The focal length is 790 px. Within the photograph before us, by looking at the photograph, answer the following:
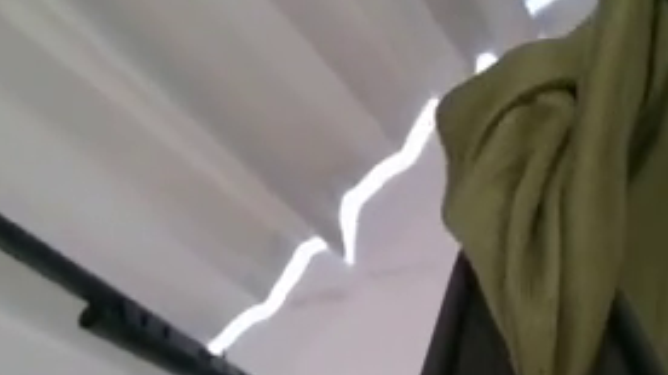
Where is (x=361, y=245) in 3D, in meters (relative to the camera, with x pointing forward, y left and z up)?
(1.574, -0.060, -0.117)

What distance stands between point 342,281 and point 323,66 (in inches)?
16.03

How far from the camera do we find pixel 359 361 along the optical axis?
141.5cm

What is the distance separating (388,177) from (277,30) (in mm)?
397

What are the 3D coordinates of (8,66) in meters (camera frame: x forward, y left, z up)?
(1.204, 0.445, 0.163)

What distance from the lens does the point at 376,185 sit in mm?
1632

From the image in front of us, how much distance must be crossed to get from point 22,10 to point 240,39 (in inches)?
13.01

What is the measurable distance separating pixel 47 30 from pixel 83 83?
3.67 inches

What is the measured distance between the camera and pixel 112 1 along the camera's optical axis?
123.8cm

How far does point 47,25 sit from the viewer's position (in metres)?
1.206

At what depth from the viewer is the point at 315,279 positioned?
158.7 cm

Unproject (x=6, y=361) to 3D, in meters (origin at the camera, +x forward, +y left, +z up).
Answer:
(1.382, 0.537, -0.294)

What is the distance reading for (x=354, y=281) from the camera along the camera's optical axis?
1.529 metres

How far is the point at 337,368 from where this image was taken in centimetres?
143.3

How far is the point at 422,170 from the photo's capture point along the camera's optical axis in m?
1.597

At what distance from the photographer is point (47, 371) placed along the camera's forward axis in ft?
4.682

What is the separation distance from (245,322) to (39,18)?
68.9cm

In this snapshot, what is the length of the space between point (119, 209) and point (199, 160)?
0.505 feet
